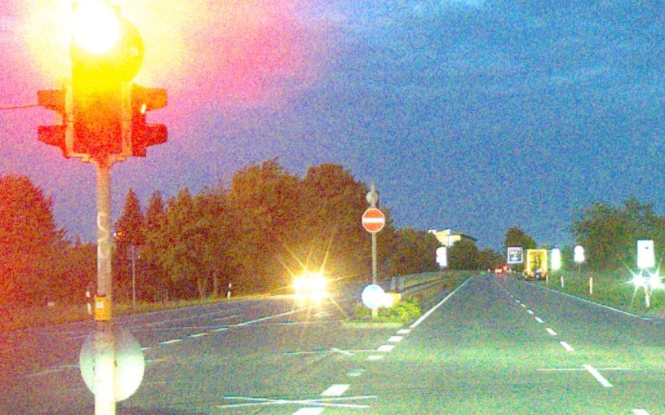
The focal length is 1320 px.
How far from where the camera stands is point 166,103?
11016mm

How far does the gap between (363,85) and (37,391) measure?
60.4 ft

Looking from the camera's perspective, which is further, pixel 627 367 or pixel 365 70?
pixel 365 70

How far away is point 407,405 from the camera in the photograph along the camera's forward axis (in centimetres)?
1496

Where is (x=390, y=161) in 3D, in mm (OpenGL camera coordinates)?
(1543, 1148, -35105)

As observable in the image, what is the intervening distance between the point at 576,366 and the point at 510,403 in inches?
232

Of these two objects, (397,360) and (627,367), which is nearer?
(627,367)

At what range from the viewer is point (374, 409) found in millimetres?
14515

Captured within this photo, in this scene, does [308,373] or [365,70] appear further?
[365,70]

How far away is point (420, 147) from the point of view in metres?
35.1

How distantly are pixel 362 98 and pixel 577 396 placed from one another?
65.3ft

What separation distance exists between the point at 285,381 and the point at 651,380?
202 inches

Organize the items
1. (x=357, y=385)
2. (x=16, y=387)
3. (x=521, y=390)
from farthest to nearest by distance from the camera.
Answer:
(x=16, y=387) > (x=357, y=385) > (x=521, y=390)

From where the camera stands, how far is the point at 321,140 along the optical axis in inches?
1386

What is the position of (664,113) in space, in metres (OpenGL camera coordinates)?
(11.55, 3.15, -45.13)

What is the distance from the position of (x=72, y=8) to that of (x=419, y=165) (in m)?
24.6

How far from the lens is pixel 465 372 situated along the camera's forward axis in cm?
1980

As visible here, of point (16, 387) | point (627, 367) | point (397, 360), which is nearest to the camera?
point (16, 387)

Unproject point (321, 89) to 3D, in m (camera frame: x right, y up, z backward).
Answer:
(-0.26, 2.98, -35.23)

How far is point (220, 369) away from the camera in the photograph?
21.1 m

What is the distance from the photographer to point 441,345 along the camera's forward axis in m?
26.7

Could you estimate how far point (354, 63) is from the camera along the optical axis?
3518cm

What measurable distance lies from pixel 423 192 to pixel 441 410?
20763mm
